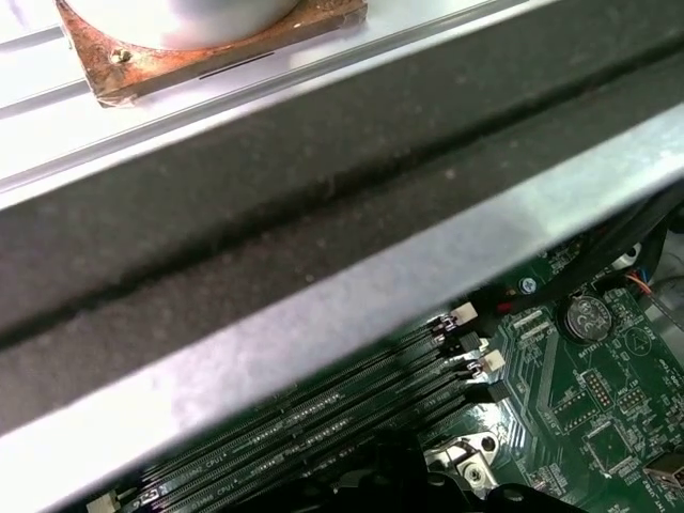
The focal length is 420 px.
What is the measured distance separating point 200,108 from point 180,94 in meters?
0.014

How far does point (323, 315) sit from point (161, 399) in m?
0.011

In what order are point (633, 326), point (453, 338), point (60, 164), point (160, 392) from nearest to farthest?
1. point (160, 392)
2. point (453, 338)
3. point (633, 326)
4. point (60, 164)

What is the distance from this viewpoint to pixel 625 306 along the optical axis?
192mm

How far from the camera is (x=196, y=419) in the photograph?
0.026m

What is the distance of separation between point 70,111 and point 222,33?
0.091m

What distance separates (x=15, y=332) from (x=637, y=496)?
21.9cm

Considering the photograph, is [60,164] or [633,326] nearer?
[633,326]

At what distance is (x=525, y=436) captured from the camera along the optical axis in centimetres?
17.1

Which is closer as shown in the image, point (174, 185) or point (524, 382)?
point (174, 185)

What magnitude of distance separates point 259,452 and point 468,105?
158 millimetres

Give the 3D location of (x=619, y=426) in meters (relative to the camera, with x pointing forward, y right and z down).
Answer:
(0.176, 0.117, 0.069)

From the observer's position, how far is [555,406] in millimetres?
176

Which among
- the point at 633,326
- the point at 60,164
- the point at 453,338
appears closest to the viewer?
the point at 453,338

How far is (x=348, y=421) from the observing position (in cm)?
16.6

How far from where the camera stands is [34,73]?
0.740 ft

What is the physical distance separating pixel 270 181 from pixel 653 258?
9.69 inches

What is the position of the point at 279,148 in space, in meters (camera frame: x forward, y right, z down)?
(0.030, -0.004, -0.008)

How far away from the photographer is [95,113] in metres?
0.221

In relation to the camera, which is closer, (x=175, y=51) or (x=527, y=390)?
(x=527, y=390)

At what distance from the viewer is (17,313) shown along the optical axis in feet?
0.084

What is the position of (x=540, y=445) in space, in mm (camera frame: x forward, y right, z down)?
(171, 81, 75)

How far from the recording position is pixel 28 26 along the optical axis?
234 mm
